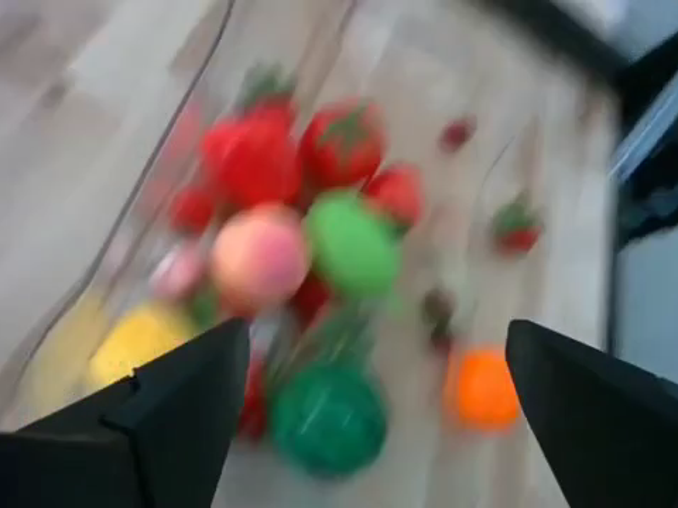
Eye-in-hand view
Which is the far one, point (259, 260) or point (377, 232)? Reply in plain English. Of point (259, 260) and point (377, 232), the one farther from the camera is point (377, 232).
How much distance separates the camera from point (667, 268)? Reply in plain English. From the viewpoint of this photo, point (667, 268) is 212.3 centimeters away.
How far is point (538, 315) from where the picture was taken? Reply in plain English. The camera is separated from point (538, 315) by 37.1 centimeters.
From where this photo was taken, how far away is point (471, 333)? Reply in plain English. In camera coordinates, point (471, 333) has a depth of 33.6 centimeters.
